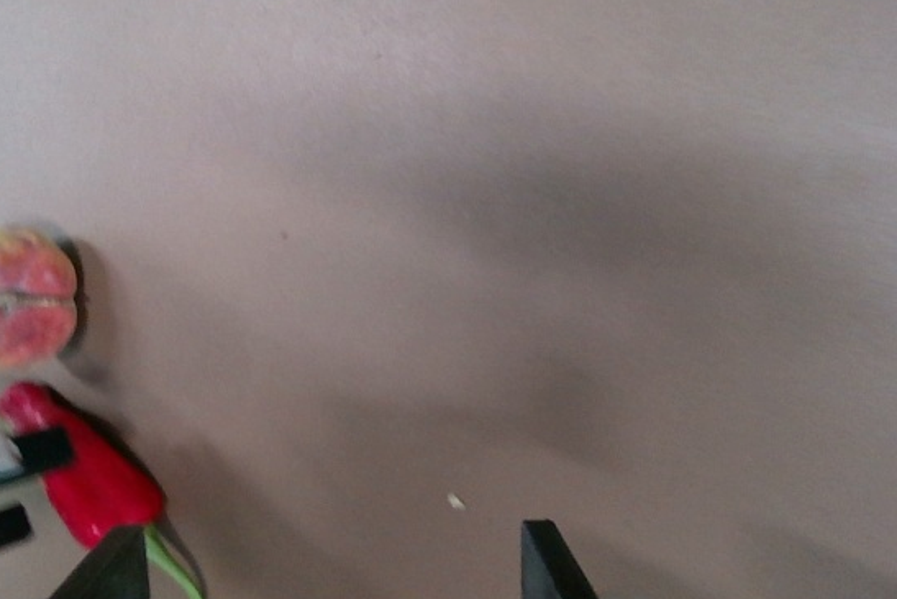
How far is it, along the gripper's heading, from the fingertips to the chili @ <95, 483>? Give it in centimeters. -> 14.9
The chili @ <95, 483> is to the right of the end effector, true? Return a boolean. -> false
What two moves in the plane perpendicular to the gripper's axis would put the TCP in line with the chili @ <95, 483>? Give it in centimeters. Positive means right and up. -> -12.8, -4.8
